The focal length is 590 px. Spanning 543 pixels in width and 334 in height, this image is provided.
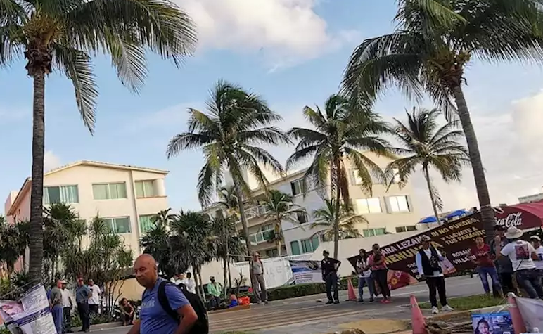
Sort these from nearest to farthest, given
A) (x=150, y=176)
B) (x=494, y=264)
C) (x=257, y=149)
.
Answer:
1. (x=494, y=264)
2. (x=257, y=149)
3. (x=150, y=176)

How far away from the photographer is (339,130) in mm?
29910

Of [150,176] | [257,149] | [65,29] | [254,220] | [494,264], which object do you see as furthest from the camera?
[254,220]

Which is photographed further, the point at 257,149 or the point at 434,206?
the point at 434,206

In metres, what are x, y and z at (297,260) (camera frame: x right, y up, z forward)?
(1.40, -5.16, 32.99)

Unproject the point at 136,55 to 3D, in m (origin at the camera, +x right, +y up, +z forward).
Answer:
(-3.00, 2.48, 12.73)

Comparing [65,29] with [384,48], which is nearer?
[65,29]

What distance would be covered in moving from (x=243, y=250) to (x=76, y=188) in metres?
14.7

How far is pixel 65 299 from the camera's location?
20.9m

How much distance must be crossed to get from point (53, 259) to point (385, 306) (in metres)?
23.1

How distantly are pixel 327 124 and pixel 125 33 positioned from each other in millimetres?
19315

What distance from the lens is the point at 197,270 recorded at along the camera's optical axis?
33289 millimetres

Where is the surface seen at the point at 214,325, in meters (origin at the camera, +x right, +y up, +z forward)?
(-1.67, -4.55, 16.96)

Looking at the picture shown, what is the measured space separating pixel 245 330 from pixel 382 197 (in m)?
47.4

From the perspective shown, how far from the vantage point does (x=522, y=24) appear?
15877 mm

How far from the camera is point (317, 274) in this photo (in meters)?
28.6

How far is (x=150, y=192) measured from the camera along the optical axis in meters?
46.0

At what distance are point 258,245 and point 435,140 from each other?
3028 cm

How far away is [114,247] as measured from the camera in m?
34.5

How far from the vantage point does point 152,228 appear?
133 feet

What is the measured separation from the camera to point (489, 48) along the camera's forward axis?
55.2ft

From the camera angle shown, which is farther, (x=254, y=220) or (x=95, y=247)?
(x=254, y=220)

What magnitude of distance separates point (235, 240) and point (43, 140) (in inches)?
1028
